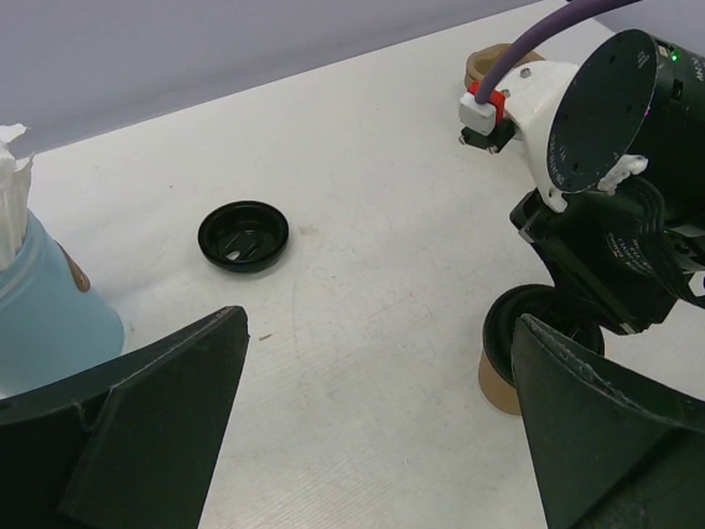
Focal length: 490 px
- From the camera's view, which way should the black lid at (243, 236) be slid if it is meant to get closer to the blue cup at (62, 331) sideways: right or left?
- left
- Knock the blue cup at (62, 331) into the black lid at (243, 236): which way does the black lid at (243, 236) go on camera, left or right?
- right
